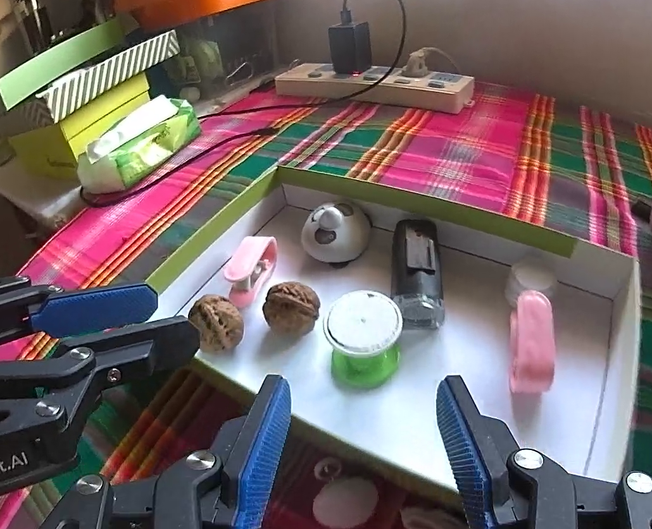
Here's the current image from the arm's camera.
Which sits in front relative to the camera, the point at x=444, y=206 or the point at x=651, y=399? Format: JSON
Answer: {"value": "point at x=651, y=399"}
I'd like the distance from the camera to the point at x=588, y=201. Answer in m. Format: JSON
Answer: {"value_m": 0.25}
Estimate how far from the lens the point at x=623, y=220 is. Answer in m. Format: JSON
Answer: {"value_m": 0.23}
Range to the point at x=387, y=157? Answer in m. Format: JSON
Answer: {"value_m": 0.33}
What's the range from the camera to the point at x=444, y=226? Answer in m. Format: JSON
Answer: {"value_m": 0.23}
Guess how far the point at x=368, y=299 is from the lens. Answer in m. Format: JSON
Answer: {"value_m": 0.17}
